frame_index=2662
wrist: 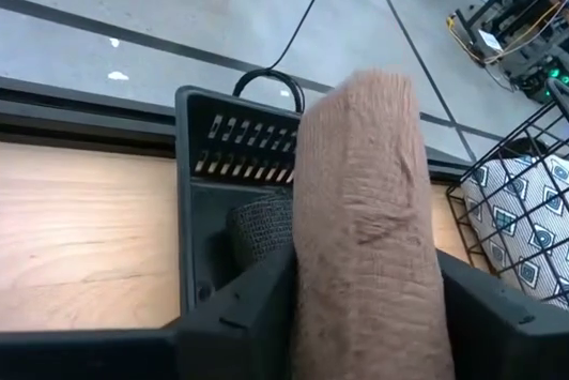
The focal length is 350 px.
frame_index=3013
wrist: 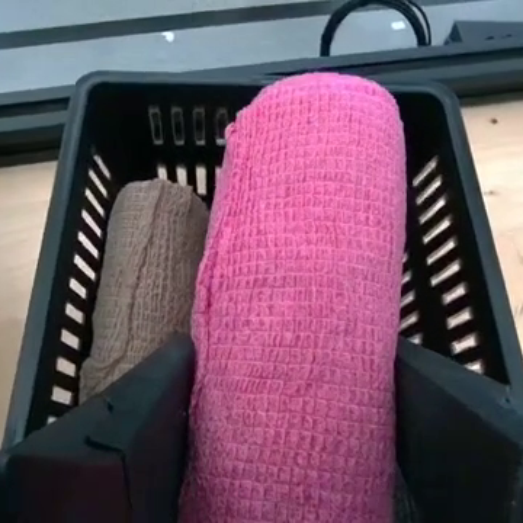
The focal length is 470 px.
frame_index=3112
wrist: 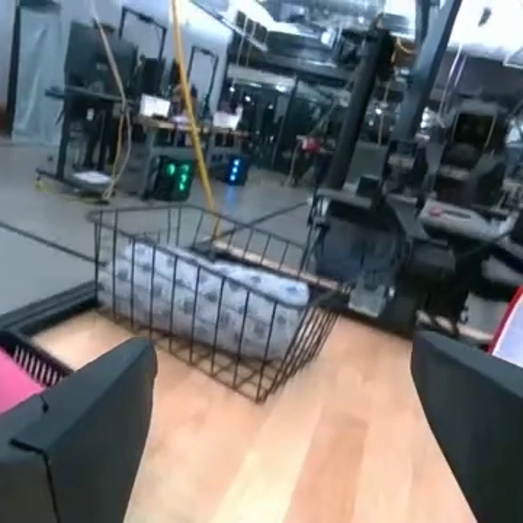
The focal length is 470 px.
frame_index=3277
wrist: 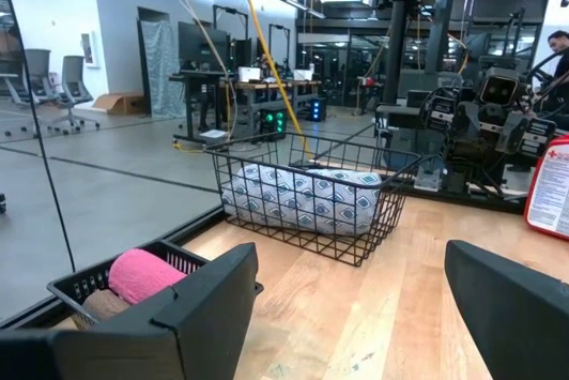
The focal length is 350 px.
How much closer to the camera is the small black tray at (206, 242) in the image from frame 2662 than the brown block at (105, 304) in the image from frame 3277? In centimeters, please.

11.6 cm.

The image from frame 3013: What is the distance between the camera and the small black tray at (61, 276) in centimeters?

About 10.8 cm.

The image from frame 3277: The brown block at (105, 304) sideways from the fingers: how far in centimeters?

19.0 cm to the left.

